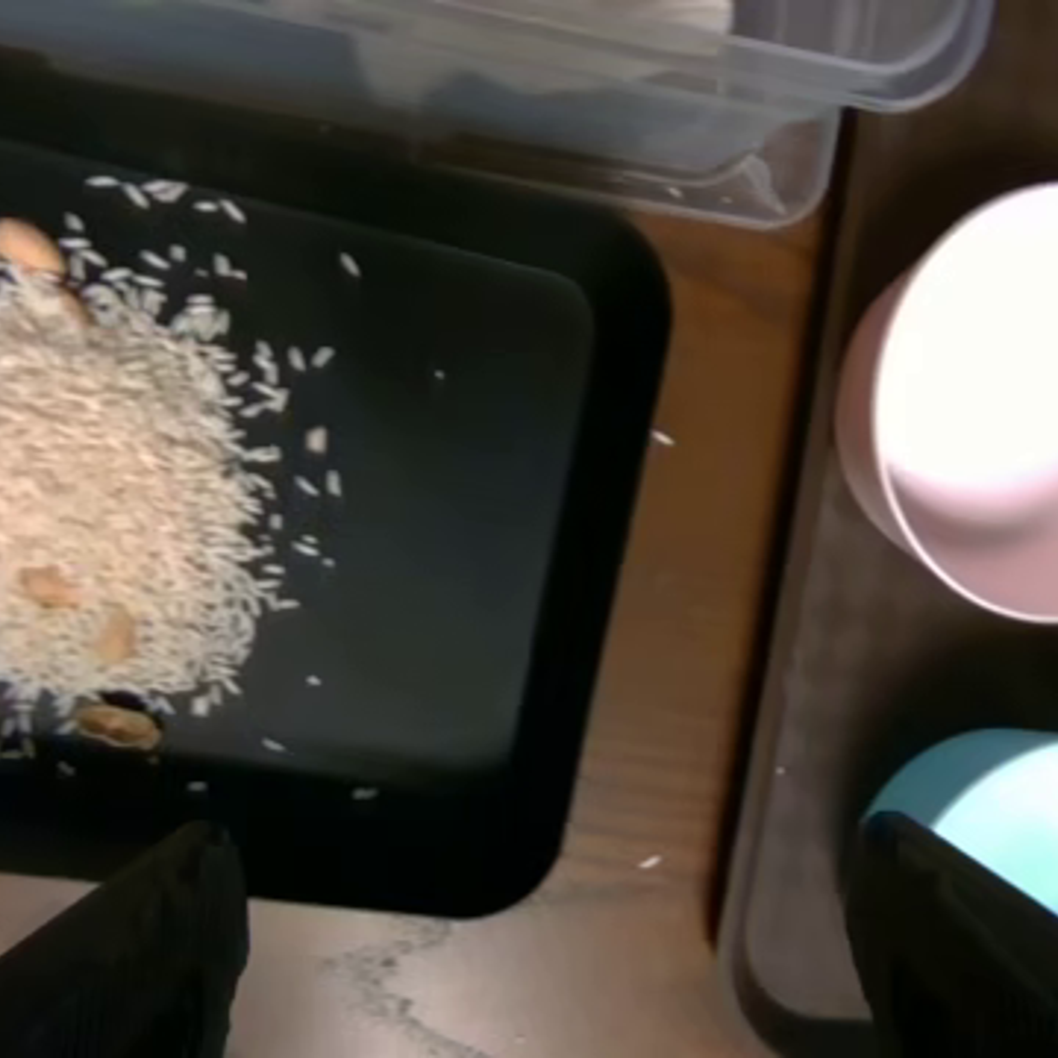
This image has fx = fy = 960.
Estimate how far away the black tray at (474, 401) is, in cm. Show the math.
Physical span ≈ 20.6 cm
Edges: (58, 872), (139, 92)
Span in pixels = √((139 − 58)² + (872 − 92)²) = 784 px
Distance = focal length × physical span / span in pixels = 960 × 20.6 / 784 = 25.2 cm
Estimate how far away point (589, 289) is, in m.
0.276
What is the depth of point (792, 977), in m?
0.313
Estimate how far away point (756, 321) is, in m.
0.292
